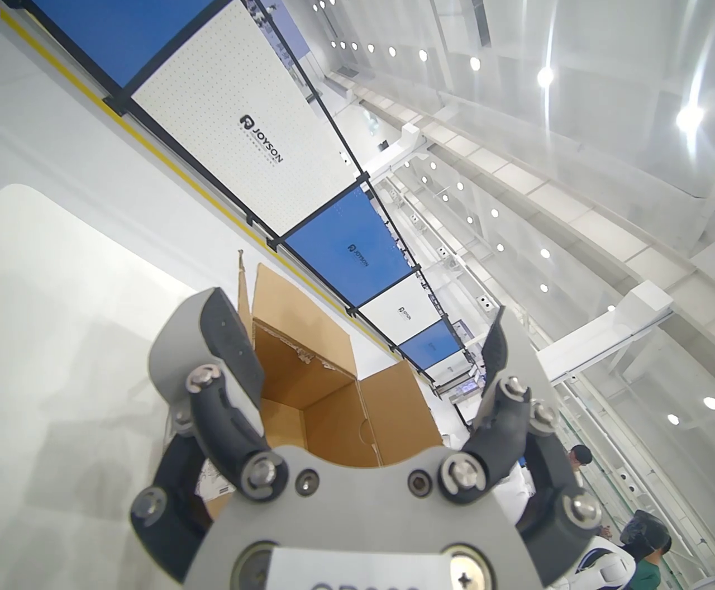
Find out if the box seen at (x=335, y=385) is farther than 30 cm from the camera
yes
What distance separates the point at (x=482, y=71) from the camera, in cm?
753 cm
Depth of the point at (x=649, y=374) from the viewer, in cm?
714 cm
which is deeper the point at (x=424, y=219) or the point at (x=327, y=257)
the point at (x=424, y=219)
